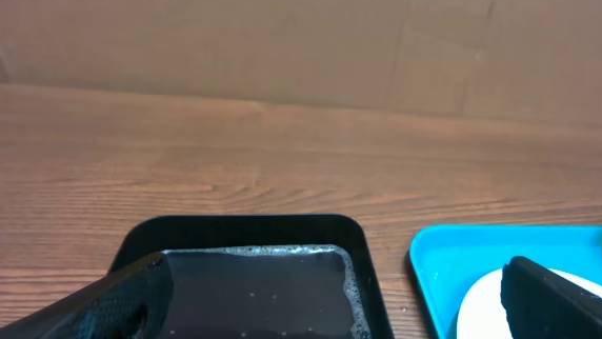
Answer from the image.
Is the turquoise tray near (462, 250) farther from the left or right edge of the photo? left
Moving the turquoise tray near (462, 250) away from the photo's centre by pulling: which side is the puller on, right or left? right
